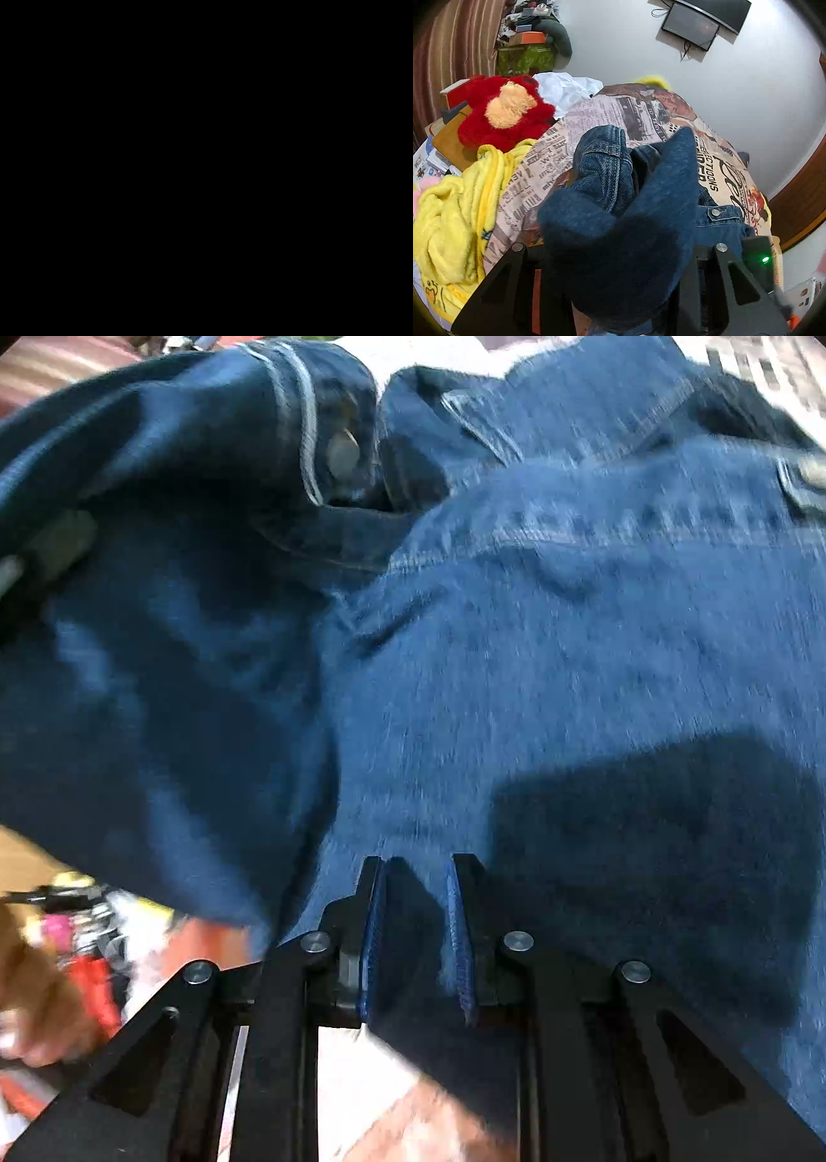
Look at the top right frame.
[INFO] camera-nearest of the bed near 593,116 and the red plush toy near 503,110: The red plush toy.
[INFO] the point at 512,192 depth: 0.20 meters.
[INFO] spatial distance the bed near 593,116 to the point at 617,38: 1.12 meters.
[INFO] lens-to-white cloth near 565,87 distance: 0.57 meters.
